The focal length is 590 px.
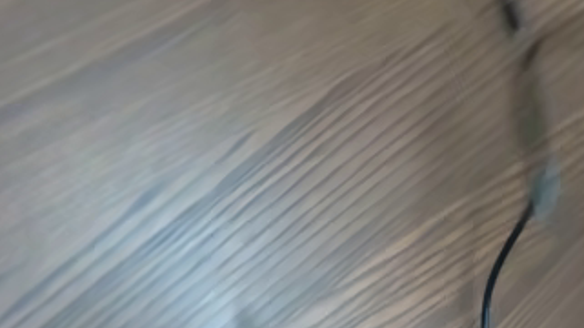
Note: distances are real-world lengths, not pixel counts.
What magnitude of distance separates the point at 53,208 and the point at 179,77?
0.393ft

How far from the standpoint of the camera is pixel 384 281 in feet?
1.305

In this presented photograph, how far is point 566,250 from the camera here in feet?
1.422

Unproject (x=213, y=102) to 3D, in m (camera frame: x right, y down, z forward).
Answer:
(-0.053, -0.041, 0.416)

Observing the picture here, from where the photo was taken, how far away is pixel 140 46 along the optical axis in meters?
0.419

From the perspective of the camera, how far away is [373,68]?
17.77 inches

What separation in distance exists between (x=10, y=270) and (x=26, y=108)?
0.104 metres

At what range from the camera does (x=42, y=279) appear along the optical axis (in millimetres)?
356

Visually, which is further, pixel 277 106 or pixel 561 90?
pixel 561 90

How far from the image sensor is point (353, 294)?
390 millimetres

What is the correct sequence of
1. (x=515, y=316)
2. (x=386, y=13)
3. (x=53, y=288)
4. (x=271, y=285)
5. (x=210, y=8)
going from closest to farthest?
(x=53, y=288) < (x=271, y=285) < (x=515, y=316) < (x=210, y=8) < (x=386, y=13)

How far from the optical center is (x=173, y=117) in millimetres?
406

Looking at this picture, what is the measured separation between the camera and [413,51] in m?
0.464

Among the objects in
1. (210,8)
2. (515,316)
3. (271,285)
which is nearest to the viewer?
(271,285)

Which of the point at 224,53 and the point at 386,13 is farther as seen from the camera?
the point at 386,13

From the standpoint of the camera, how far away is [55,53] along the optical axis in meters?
0.405

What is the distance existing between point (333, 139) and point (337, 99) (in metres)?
0.032

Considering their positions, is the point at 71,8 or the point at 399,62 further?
the point at 399,62

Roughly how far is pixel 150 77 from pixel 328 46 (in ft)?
0.434

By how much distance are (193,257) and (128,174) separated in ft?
0.225

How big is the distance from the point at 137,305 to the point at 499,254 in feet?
0.833

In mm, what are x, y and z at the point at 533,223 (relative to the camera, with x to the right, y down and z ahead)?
(184, 45, 435)

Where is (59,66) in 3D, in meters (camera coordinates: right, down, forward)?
(-0.152, -0.063, 0.403)
